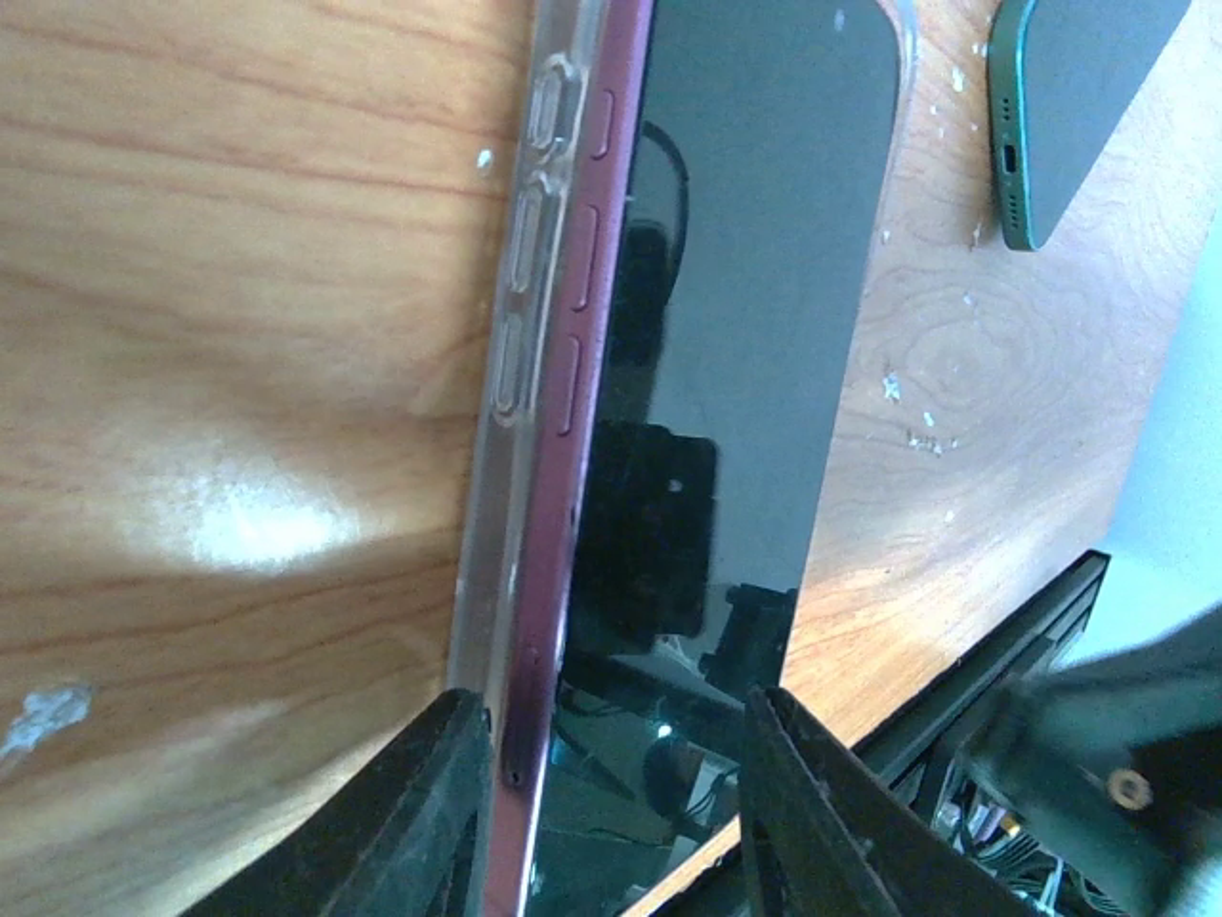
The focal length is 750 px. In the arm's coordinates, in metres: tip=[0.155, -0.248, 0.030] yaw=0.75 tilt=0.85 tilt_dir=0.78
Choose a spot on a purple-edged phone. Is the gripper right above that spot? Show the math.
Purple-edged phone: at (669, 367)
Where the gripper would land: (564, 701)
Error right in the image ≈ 0.023 m
Error up in the image ≈ 0.041 m
Image right, in the arm's axes = (cos(yaw), sin(yaw)) = (cos(0.75), sin(0.75)) = (0.732, 0.682)
Image up, in the arm's axes = (-sin(yaw), cos(yaw)) = (-0.682, 0.732)
Move = error right × image right + error up × image up = 0.023 × (0.732, 0.682) + 0.041 × (-0.682, 0.732) = (-0.011, 0.046) m
Target = tip + move = (0.155, -0.248) + (-0.011, 0.046) = (0.144, -0.202) m
Length of the move = √((-0.011)² + 0.046²) = 0.047 m
Lined up (within 0.02 m)? 0.047 ≥ 0.02, so no
